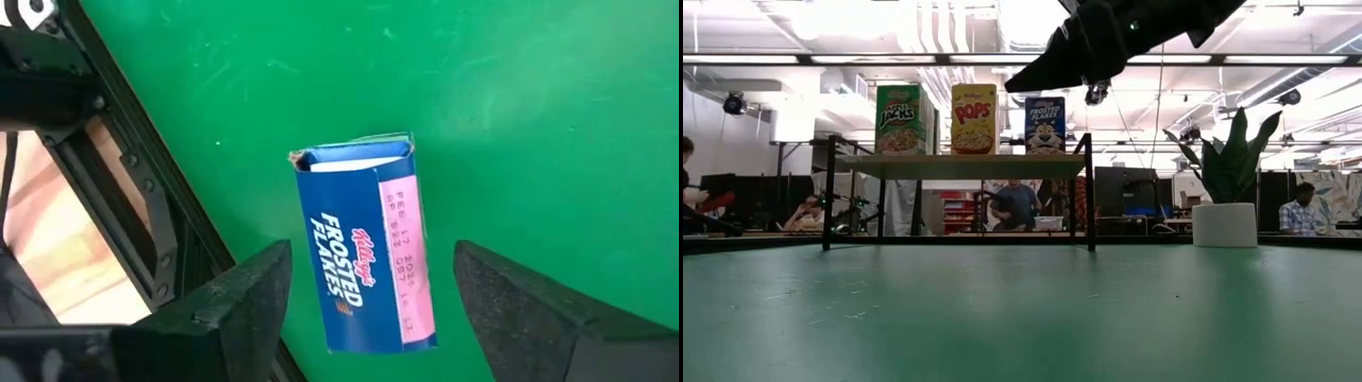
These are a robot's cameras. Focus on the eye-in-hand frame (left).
Operator: Say how the jaws should travel, in their own frame, to arrive at the blue cereal box at (367, 251).
Robot: About 0.2 cm left, 0.0 cm up and 0.2 cm forward.
